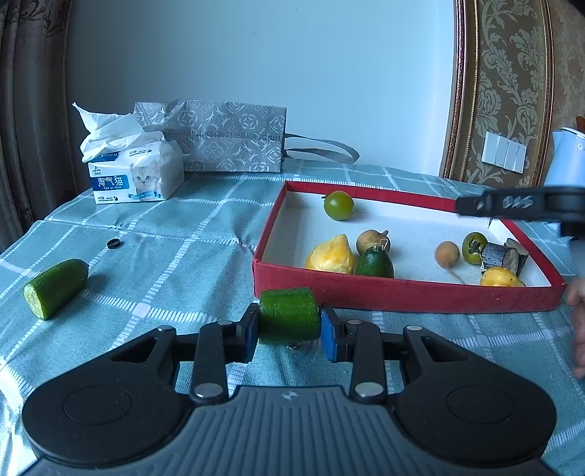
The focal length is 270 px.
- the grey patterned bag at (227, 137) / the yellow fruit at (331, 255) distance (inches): 13.4
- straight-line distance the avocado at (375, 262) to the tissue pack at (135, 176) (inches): 12.9
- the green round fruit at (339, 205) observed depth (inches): 12.2
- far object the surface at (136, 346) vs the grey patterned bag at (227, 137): grey patterned bag at (227, 137)
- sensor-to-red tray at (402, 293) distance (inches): 7.2
